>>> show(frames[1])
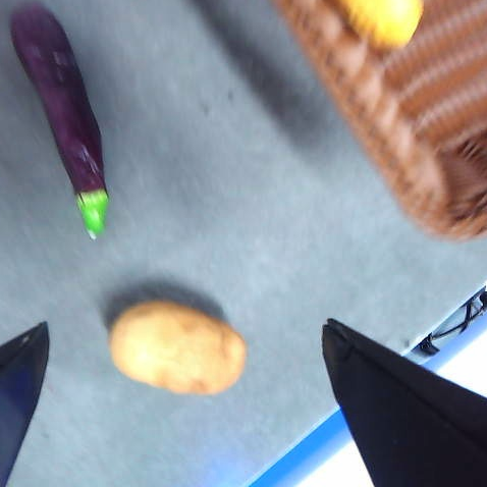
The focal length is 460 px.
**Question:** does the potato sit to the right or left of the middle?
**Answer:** Left.

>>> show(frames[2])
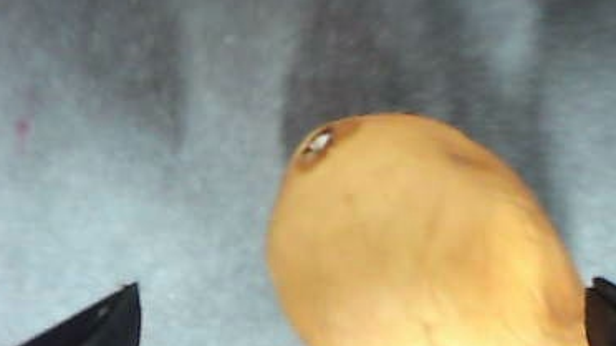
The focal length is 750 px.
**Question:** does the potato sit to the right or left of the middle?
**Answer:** Right.

